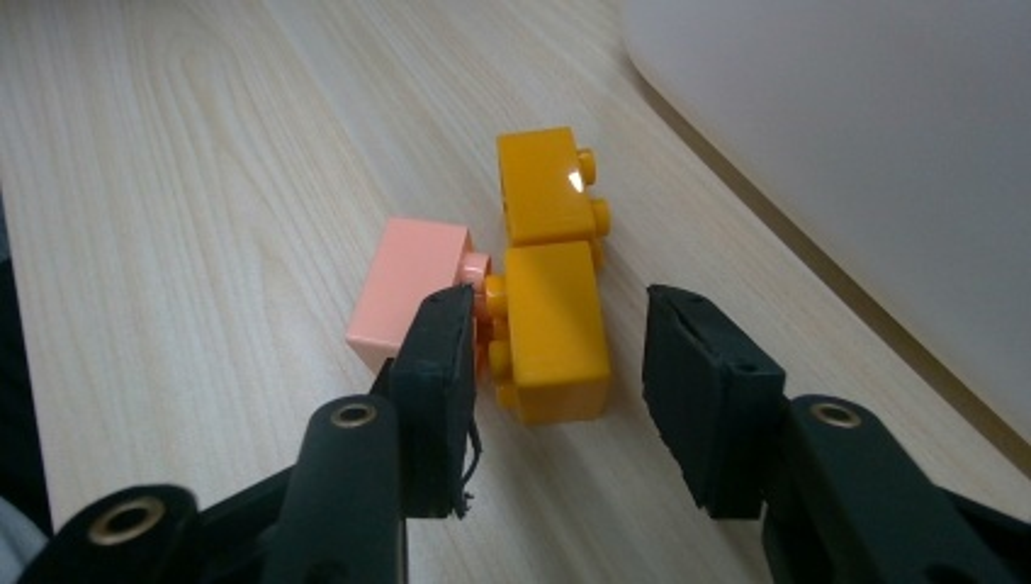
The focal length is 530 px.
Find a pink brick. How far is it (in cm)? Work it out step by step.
Position in the image: (407, 285)
Edge pixels: (351, 320), (463, 227)
Size in pixels = √((463 - 351)² + (320 - 227)²) = 146 px
Real size ≈ 3.1 cm
Distance from the camera = focal length · real size / size in pixels = 530 · 3.1 / 146 = 11.3 cm
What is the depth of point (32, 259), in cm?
16.0
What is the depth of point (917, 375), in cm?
12.9
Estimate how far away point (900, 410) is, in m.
0.13
